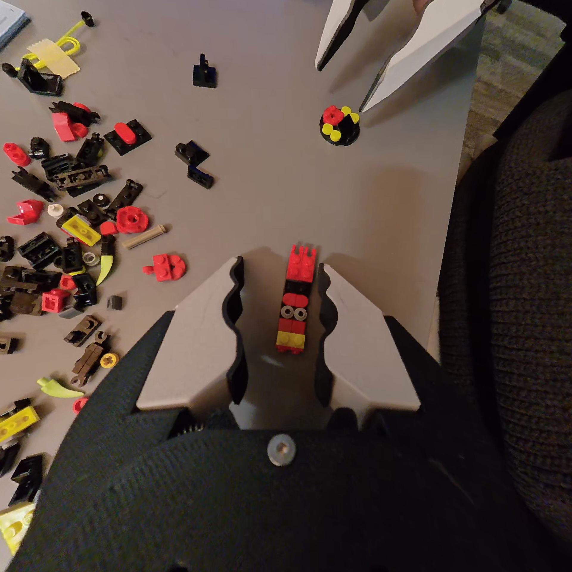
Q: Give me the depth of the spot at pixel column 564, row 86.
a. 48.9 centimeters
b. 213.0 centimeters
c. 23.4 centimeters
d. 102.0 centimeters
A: c
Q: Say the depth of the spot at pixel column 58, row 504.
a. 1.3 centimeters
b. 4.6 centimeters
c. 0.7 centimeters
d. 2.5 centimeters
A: b
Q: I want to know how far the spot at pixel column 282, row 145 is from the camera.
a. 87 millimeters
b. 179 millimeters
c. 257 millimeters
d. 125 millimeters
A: b
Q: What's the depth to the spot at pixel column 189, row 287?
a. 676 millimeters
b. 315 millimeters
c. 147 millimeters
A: c
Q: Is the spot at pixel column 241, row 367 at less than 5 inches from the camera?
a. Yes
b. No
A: a
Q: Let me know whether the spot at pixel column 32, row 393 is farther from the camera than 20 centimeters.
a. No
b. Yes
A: a
